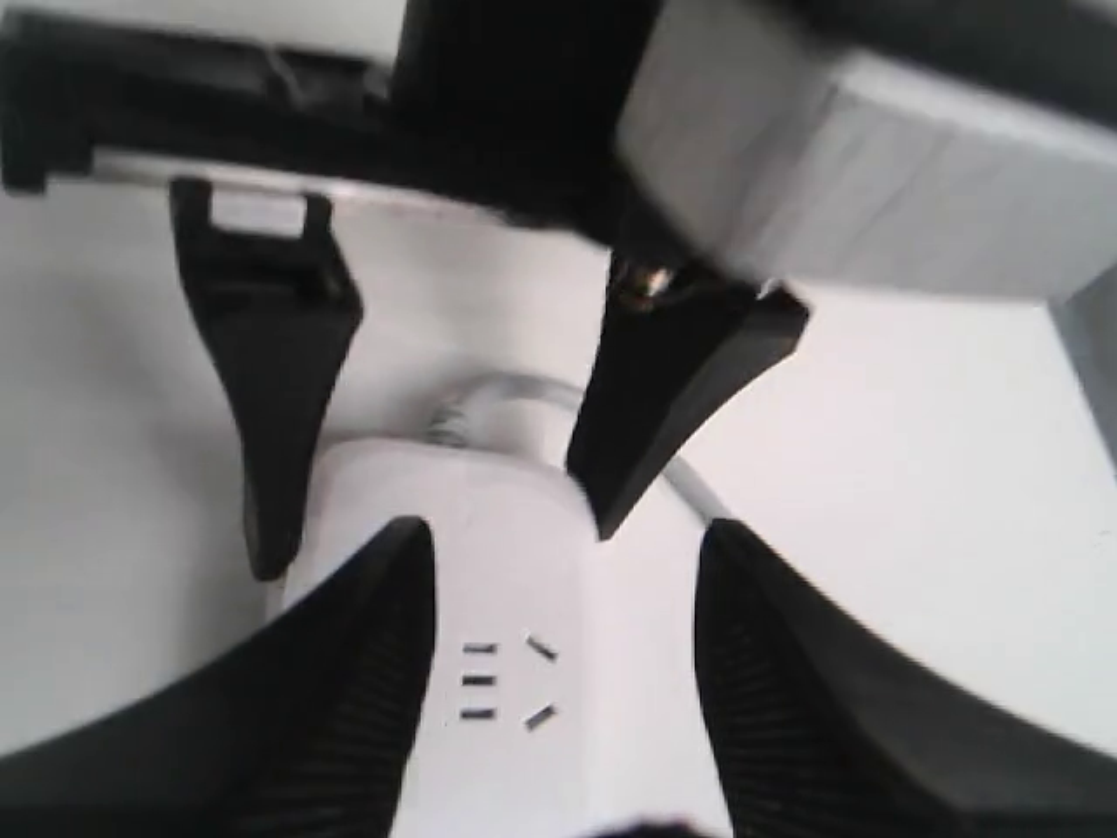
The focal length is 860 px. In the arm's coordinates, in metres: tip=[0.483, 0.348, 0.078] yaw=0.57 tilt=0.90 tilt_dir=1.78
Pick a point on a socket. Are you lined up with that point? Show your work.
Socket: at (507, 680)
Spot straight below the gripper: (381, 697)
Gap right in the image ≈ 0.019 m
Gap up in the image ≈ 0.002 m
Image right, in the arm's axes = (cos(yaw), sin(yaw)) = (cos(0.57), sin(0.57)) = (0.842, 0.540)
Image up, in the arm's axes = (-sin(yaw), cos(yaw)) = (-0.540, 0.842)
Move = gap right × image right + gap up × image up = 0.019 × (0.842, 0.540) + 0.002 × (-0.540, 0.842) = (0.015, 0.012) m
Goal = tip + move = (0.483, 0.348) + (0.015, 0.012) = (0.498, 0.360) m
Distance to move = √(0.015² + 0.012²) = 0.019 m
Lined up (within 0.02 m)? 0.019 < 0.02, so yes
